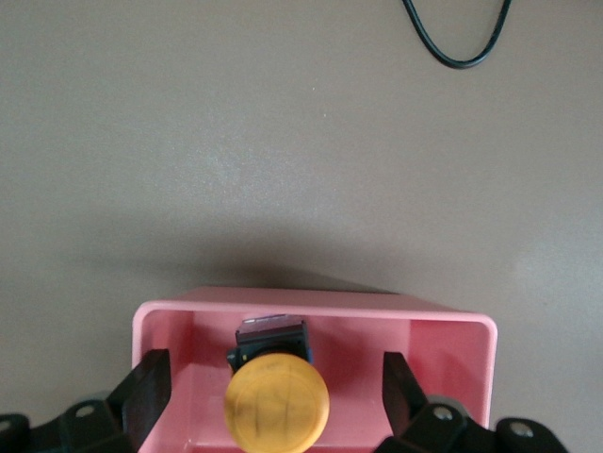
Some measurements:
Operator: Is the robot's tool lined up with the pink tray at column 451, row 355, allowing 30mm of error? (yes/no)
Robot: no
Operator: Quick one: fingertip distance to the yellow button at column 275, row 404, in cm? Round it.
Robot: 3cm
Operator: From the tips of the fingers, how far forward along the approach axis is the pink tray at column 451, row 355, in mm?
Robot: 12mm
